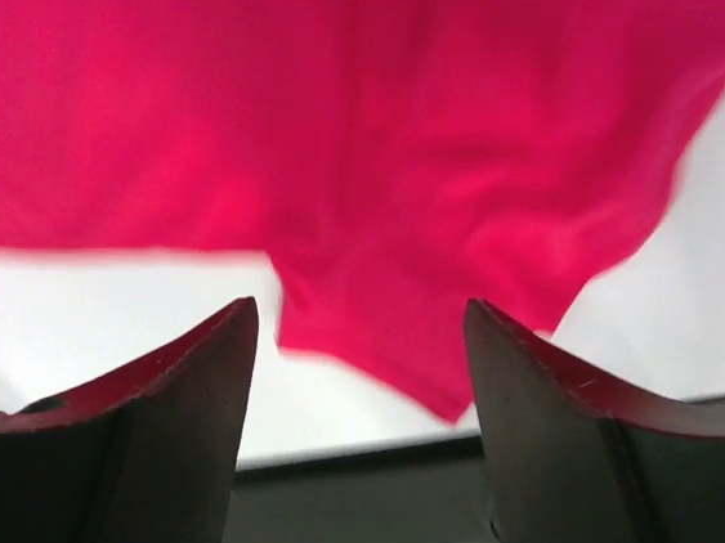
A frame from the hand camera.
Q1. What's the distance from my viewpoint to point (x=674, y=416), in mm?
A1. 67

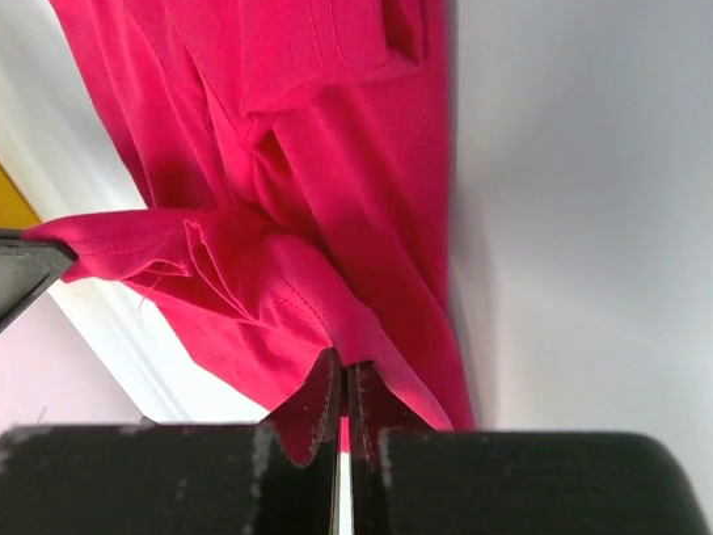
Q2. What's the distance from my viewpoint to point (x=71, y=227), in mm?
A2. 250

